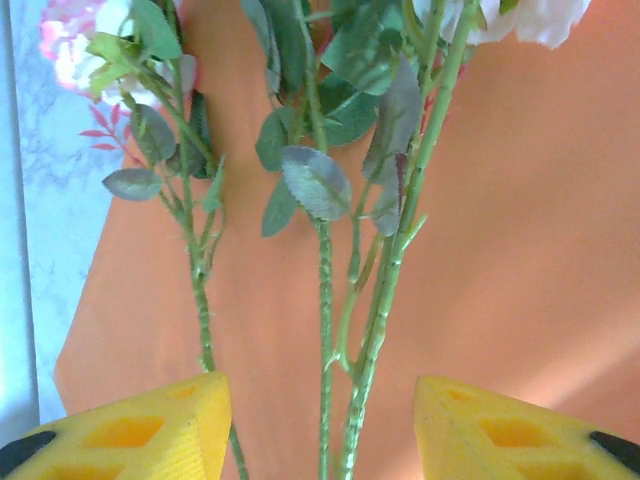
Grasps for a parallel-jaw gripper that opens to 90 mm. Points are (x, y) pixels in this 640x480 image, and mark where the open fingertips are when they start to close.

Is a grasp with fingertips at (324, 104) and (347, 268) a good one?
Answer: Yes

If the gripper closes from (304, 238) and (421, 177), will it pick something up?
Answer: No

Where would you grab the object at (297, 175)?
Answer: [[326, 105], [348, 266]]

